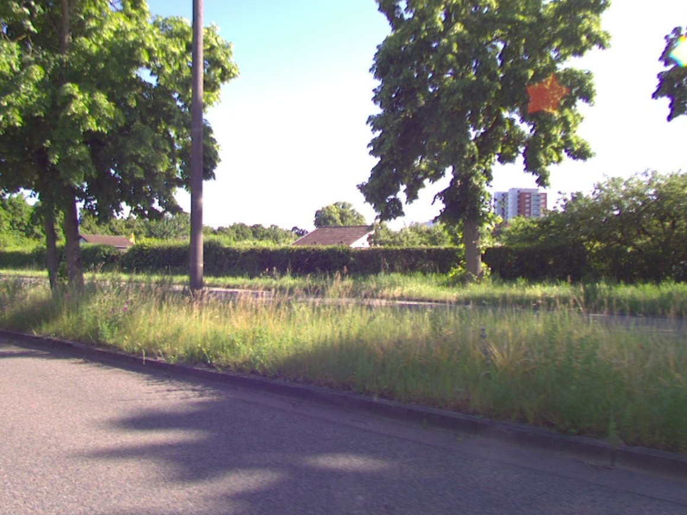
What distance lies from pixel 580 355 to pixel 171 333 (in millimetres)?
5441

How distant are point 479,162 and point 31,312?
17.4 metres

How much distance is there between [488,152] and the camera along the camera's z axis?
2349 centimetres

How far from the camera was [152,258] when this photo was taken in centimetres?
4347

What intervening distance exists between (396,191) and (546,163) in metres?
5.34

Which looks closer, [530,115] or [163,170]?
[163,170]

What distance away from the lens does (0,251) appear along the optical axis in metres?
59.0

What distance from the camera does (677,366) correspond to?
19.0 feet

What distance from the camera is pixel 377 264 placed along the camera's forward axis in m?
32.7

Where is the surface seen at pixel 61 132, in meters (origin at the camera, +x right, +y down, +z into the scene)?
(-6.17, -2.66, 12.31)

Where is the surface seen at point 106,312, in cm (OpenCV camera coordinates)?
(-404, 91, 970)

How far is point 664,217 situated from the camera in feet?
90.0

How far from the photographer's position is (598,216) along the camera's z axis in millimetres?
27334

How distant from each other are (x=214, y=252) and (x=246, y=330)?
33.1 m

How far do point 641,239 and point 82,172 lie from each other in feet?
86.1

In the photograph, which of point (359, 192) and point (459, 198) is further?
point (359, 192)

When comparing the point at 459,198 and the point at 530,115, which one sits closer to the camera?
the point at 459,198

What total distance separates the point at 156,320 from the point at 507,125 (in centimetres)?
1750

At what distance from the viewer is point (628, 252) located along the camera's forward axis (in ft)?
102

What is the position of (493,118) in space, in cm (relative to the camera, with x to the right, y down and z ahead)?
(586, -535, 2419)

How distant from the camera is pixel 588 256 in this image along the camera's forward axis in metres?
27.2

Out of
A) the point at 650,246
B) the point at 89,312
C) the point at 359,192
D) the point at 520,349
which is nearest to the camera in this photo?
the point at 520,349

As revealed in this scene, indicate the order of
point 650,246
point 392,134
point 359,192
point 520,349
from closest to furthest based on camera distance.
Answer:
point 520,349 < point 392,134 < point 359,192 < point 650,246
